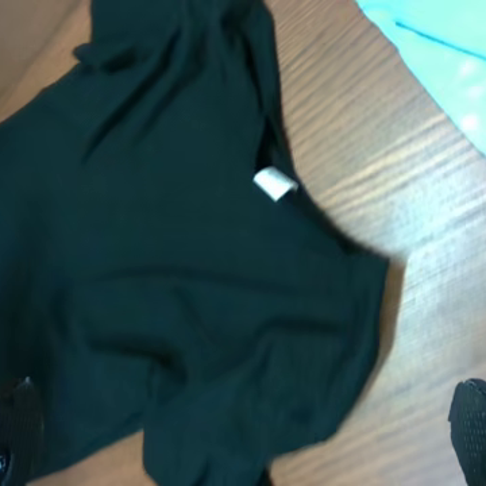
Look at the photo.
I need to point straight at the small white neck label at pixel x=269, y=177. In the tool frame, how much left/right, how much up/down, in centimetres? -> right: 2 and down: 3
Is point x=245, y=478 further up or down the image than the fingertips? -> down
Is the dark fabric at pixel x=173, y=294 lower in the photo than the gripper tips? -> no
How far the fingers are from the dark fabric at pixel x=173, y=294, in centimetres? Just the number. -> 34
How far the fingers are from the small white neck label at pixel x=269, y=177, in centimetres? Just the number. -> 27
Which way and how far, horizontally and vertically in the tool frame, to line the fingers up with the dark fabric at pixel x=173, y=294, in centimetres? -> left: 7 and down: 15
